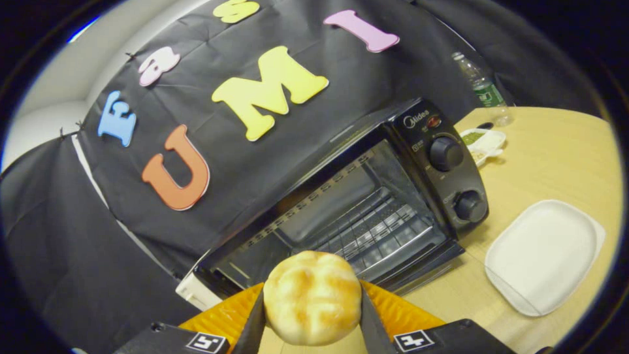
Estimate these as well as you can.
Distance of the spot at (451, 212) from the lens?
It's roughly 18.5 cm from the lens.
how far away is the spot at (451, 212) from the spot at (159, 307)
I'd say 93.2 cm.
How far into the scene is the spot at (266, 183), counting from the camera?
Somewhere near 67.6 cm.
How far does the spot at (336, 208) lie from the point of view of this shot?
I'd say 44.2 cm.
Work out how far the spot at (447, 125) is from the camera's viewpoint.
Roughly 16.4 cm from the viewpoint.
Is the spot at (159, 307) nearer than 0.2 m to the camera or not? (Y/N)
N
